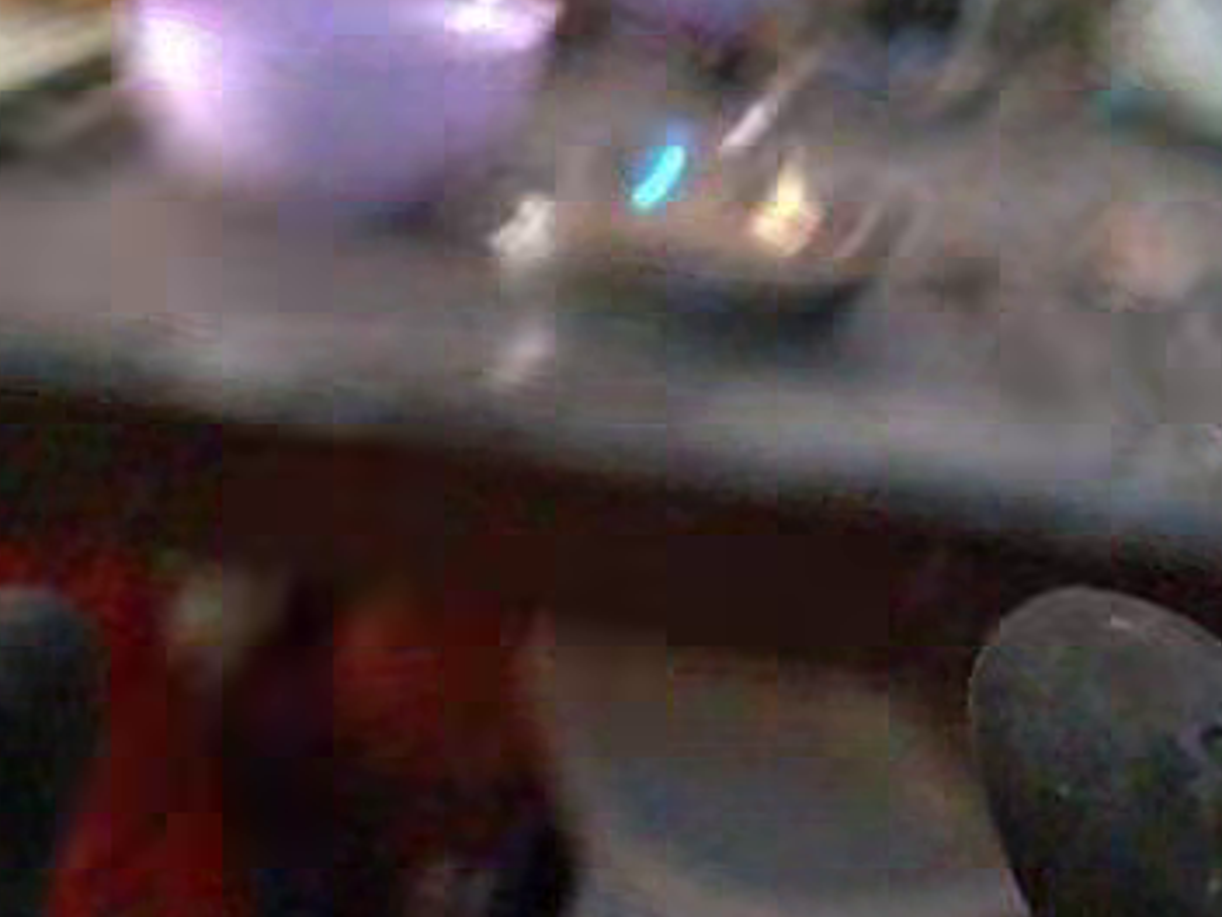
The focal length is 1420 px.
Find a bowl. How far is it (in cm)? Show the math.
Pixel: (324, 95)
Edge pixels: (137, 97), (532, 97)
Span in the image = 532 - 137 = 395 px
Real span ~ 12.6 cm
Distance from the camera = focal length * real span / span in the image = 1420 * 12.6 / 395 = 45.3 cm
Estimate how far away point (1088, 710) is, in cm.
8.8
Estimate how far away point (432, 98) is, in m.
0.43
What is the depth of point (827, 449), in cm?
34.9
